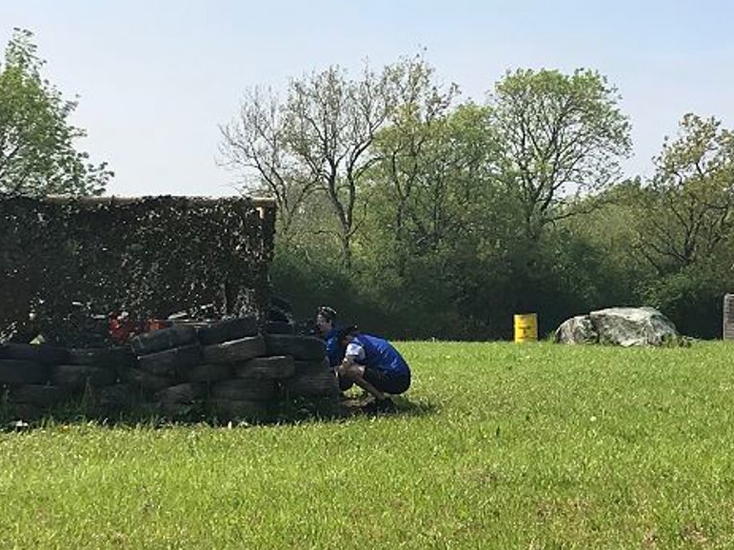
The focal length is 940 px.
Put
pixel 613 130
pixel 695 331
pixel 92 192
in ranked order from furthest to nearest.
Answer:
1. pixel 613 130
2. pixel 695 331
3. pixel 92 192

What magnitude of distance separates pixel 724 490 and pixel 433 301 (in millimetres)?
8554

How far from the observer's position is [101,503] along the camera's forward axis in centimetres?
604

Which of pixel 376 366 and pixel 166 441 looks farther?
pixel 376 366

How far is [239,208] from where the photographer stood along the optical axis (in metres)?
11.4

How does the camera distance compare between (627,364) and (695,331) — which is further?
(695,331)

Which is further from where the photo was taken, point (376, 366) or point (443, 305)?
point (443, 305)

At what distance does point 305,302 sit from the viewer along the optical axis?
40.7ft

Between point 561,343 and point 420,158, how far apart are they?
10702mm

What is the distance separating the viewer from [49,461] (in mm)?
7631

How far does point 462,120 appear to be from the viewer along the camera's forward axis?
1988 cm

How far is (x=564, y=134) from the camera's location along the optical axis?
28088 mm

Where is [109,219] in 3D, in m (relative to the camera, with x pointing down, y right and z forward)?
(-0.65, -3.01, 11.17)

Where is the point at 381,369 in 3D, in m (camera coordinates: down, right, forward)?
(1.08, 0.16, 10.71)

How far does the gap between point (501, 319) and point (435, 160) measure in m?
4.64

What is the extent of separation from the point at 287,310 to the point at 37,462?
4.54 meters

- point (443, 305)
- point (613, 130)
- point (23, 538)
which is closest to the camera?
point (23, 538)

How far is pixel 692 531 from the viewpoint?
19.7 ft

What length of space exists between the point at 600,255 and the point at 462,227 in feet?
25.4

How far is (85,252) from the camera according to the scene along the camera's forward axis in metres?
11.1

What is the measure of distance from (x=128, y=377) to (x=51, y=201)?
2315 mm

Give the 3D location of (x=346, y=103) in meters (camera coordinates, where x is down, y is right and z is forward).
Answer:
(-1.98, -0.24, 11.00)

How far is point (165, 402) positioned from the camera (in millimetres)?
9955
